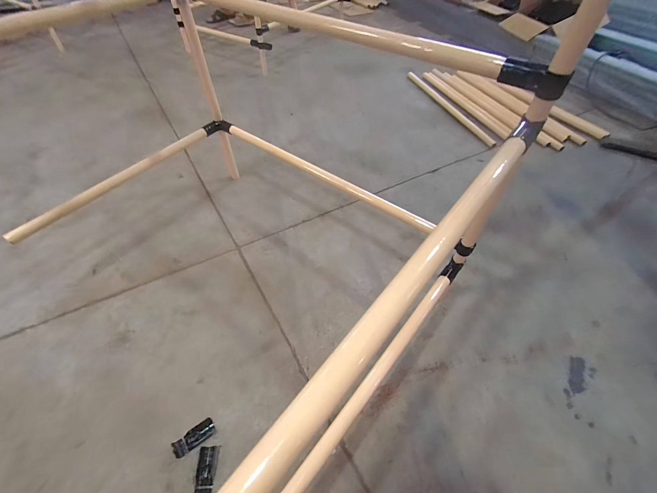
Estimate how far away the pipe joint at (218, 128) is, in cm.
97.3
